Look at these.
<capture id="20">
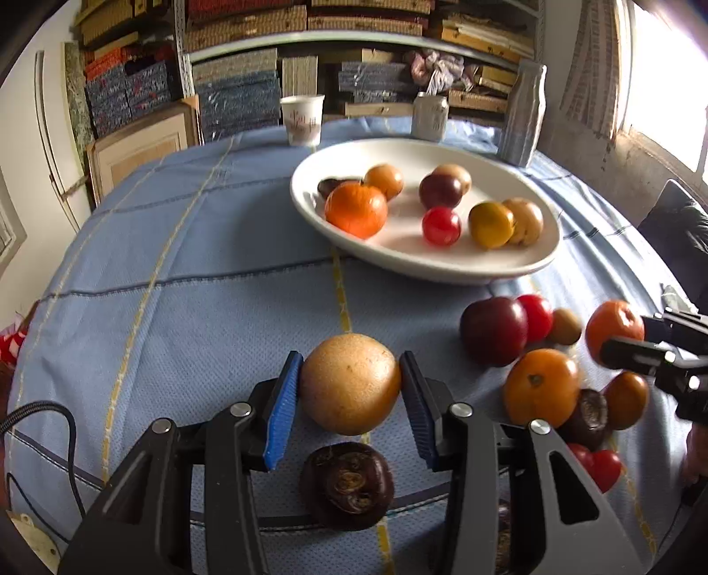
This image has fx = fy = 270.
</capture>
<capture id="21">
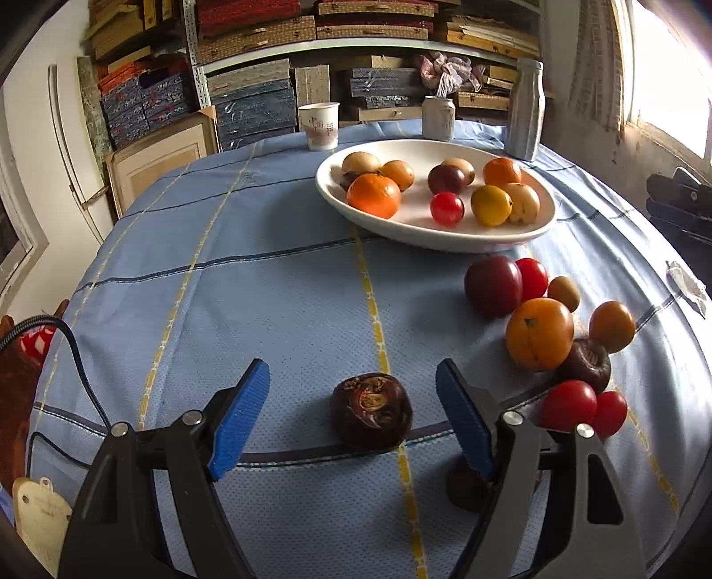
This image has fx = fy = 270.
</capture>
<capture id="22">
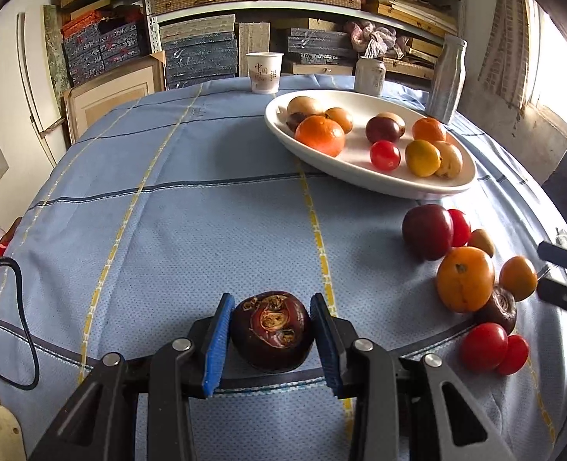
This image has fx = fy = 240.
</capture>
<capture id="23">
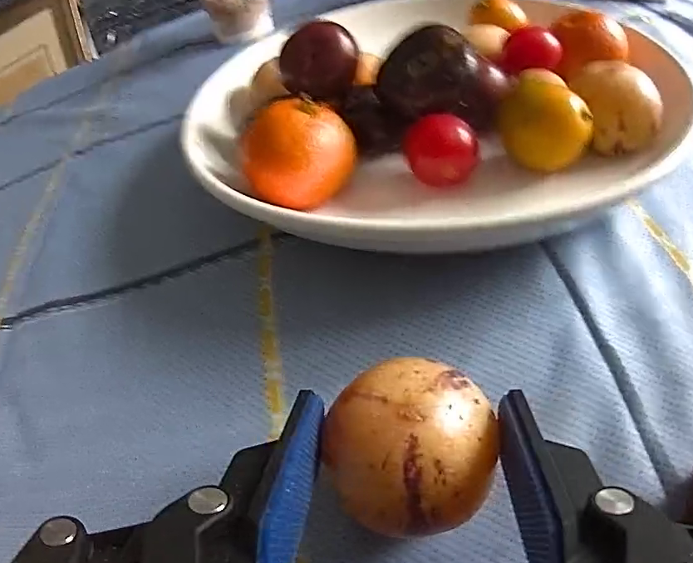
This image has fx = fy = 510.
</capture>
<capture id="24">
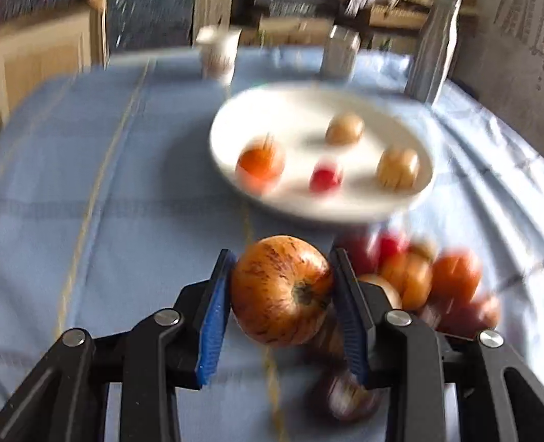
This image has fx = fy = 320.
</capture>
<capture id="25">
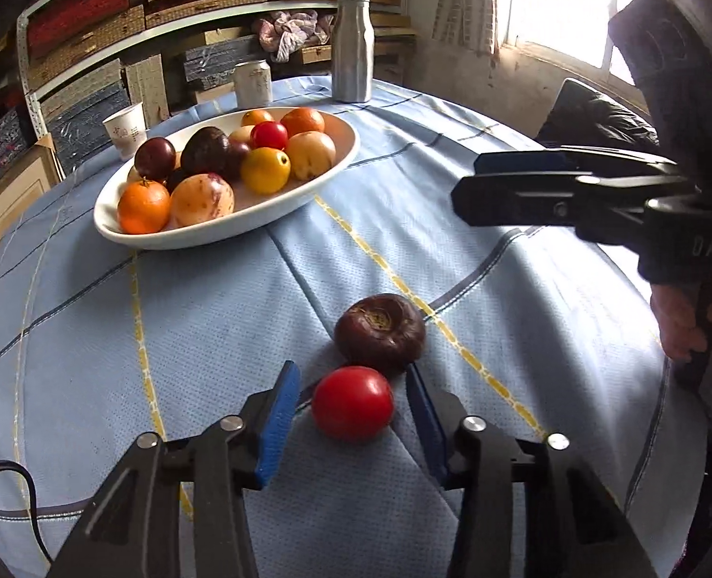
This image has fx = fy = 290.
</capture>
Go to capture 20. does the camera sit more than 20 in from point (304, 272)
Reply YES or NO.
NO
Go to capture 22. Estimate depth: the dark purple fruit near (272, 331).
about 3.8 in
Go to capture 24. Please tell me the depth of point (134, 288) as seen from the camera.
about 9.1 in
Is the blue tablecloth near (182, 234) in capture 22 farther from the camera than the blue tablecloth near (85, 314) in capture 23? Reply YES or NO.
NO
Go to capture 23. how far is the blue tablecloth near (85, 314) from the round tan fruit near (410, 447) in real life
about 6.9 in
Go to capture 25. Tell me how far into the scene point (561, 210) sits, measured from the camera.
about 2.8 in
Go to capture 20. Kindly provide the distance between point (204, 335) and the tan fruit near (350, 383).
about 4.3 in
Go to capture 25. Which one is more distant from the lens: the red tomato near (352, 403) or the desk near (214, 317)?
the desk
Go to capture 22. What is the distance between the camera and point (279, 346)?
about 3.7 in
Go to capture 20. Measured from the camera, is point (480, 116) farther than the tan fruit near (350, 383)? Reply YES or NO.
YES
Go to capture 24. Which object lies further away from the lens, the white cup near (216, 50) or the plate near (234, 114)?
the white cup
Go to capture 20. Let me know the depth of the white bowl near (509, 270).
about 5.7 in
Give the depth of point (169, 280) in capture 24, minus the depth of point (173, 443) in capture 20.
7.3 in
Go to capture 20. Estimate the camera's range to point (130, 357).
about 5.5 in
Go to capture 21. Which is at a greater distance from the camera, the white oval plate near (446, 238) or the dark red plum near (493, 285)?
the white oval plate
